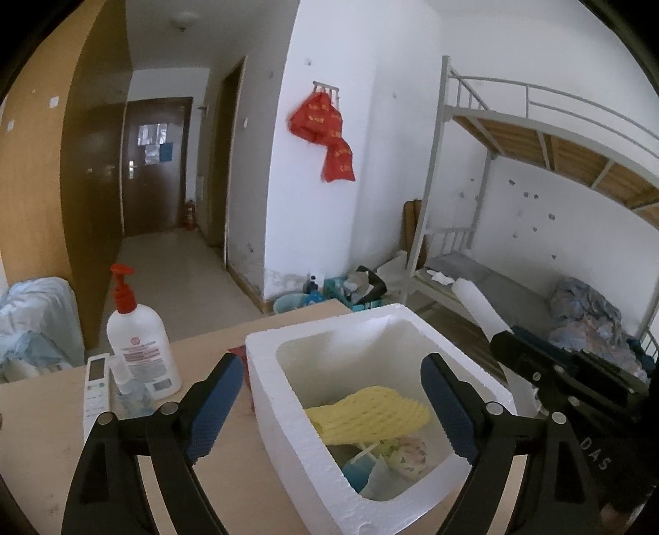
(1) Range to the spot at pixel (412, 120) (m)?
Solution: From where the picture was taken, the spot at pixel (412, 120) is about 1.754 metres away.
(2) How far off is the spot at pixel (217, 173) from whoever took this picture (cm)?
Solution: From the viewpoint of this photo, the spot at pixel (217, 173) is 230.6 centimetres away.
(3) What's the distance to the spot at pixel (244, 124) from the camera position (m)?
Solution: The estimated depth of the spot at pixel (244, 124) from the camera is 1.515 metres.
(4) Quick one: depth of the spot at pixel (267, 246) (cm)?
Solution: From the lens, the spot at pixel (267, 246) is about 154.2 centimetres away.
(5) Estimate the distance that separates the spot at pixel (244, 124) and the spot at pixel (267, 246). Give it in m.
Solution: The 3D distance between the spot at pixel (244, 124) and the spot at pixel (267, 246) comes to 0.981 metres.
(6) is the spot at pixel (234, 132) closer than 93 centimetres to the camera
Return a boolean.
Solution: False
